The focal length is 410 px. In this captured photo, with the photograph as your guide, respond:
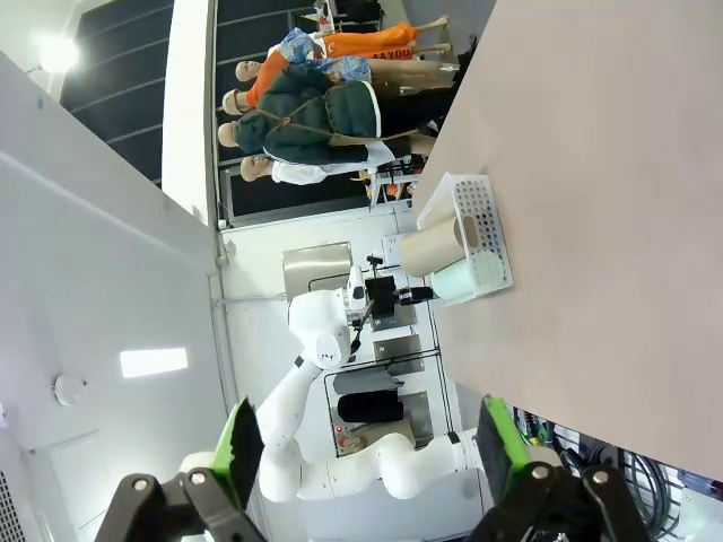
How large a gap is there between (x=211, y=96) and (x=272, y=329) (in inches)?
101.76

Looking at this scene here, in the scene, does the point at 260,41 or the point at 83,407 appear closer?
the point at 83,407

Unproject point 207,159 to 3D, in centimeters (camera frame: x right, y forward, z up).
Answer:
(-157.5, 374.0, 122.3)

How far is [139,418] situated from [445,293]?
226.3 cm

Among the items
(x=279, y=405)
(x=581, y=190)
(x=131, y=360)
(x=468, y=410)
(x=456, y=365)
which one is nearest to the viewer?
(x=581, y=190)

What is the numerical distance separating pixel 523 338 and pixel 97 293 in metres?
2.205

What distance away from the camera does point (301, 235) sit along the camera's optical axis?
4.255m

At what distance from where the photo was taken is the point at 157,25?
3.562 m

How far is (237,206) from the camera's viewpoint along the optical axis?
13.601 feet

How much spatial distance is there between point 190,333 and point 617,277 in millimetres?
3359

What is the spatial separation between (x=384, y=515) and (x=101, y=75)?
5.677m

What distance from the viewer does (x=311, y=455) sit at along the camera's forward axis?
3.979 metres

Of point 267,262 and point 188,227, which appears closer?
point 188,227

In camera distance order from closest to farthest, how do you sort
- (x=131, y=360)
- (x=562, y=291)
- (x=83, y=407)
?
1. (x=562, y=291)
2. (x=83, y=407)
3. (x=131, y=360)

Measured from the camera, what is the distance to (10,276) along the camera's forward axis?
125.7 cm

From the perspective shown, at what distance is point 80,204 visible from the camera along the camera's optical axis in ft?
6.004

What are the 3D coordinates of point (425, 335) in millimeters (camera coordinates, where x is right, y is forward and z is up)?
(610, 4163, -545)

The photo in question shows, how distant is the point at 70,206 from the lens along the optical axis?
5.673ft

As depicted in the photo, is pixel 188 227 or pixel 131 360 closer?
pixel 131 360

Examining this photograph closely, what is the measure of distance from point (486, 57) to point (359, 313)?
542 mm

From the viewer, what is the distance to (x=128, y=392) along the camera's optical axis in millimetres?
2114

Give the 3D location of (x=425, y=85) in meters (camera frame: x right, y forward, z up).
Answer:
(0.362, 2.290, 1.208)

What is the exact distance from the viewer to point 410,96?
2082 mm
